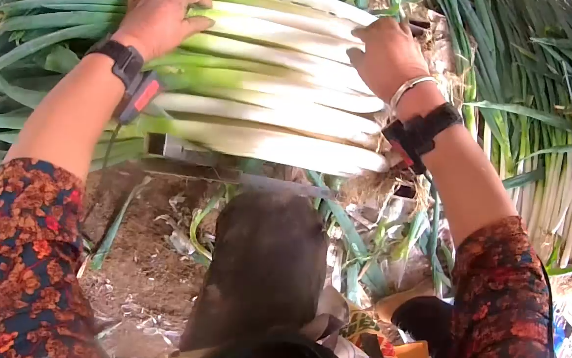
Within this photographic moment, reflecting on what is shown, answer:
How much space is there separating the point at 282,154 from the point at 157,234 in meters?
0.490

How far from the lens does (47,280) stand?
5.64 inches

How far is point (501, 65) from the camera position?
0.671 meters

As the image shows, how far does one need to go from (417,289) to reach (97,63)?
0.830 m

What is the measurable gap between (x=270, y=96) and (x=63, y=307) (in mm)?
334

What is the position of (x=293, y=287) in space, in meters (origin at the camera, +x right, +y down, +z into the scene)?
(0.008, 0.104, 0.279)

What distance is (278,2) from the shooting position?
39.3cm

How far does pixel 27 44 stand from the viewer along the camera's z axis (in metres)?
0.257

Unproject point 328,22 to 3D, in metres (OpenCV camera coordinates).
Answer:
(0.063, -0.225, 0.389)

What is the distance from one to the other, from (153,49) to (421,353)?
2.080ft

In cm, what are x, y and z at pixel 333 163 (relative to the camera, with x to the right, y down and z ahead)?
(6.7, -2.2, 42.3)

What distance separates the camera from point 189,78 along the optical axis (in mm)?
360

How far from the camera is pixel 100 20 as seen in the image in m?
0.295

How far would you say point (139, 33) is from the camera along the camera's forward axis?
0.851 ft

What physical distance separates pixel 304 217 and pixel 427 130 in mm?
150

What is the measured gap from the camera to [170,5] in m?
0.279

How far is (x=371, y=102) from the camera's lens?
1.353 ft
